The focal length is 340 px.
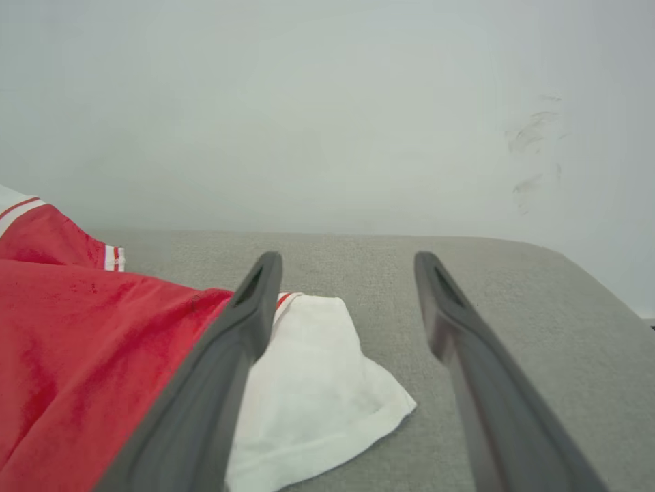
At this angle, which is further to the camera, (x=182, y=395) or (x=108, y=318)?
(x=108, y=318)

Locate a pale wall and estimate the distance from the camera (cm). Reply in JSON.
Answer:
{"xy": [319, 103], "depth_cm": 51.4}

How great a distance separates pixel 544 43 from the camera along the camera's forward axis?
18.29 inches

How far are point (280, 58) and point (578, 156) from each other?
1.720 feet

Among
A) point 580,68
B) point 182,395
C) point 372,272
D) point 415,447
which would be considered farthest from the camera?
point 580,68

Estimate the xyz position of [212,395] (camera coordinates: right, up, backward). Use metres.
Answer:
(-0.023, -0.030, -0.067)

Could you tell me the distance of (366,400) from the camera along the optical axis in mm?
208

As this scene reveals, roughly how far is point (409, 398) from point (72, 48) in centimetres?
64.1

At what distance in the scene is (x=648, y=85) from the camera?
485 mm

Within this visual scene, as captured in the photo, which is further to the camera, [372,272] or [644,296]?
[644,296]

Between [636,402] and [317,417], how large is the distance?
0.229 m

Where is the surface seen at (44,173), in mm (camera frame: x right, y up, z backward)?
(-491, 125, -578)

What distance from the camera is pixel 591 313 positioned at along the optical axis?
0.995ft

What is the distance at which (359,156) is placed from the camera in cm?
55.2

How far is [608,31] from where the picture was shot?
1.483 ft

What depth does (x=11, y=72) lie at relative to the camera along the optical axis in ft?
1.643

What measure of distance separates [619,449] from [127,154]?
69.1cm

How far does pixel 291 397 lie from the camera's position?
20.1 cm
